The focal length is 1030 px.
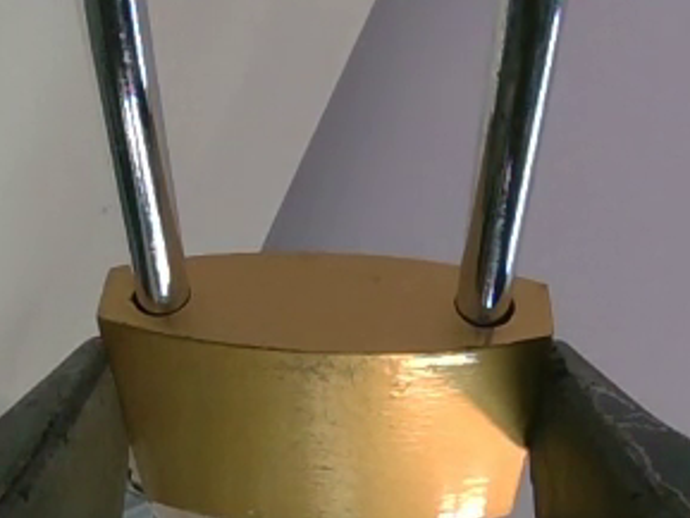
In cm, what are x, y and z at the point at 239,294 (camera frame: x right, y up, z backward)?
(-1.3, -0.5, -13.1)

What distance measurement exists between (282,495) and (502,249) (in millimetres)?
43

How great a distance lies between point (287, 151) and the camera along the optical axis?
2.304 feet

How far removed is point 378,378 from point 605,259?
61.9cm

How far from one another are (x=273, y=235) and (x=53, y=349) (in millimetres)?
258

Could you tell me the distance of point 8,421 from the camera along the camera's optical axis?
4.32 inches

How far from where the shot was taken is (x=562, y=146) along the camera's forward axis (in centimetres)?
72.4

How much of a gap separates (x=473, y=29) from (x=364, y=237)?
0.173m

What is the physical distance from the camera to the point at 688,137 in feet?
2.277

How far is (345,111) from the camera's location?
77.3cm

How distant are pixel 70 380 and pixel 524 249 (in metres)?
0.634

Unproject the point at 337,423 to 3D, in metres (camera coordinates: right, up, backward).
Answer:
(-0.001, -0.020, -0.127)

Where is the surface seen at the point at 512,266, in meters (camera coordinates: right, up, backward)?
(0.020, -0.001, -0.126)

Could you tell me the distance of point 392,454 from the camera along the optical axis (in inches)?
5.13

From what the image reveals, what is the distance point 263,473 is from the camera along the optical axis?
0.132 m

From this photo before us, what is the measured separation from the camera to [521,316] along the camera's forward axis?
0.132 m

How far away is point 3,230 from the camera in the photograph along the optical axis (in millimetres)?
481
